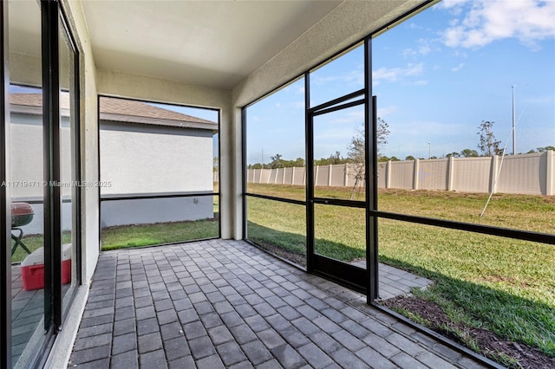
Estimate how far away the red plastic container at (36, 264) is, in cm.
156.2
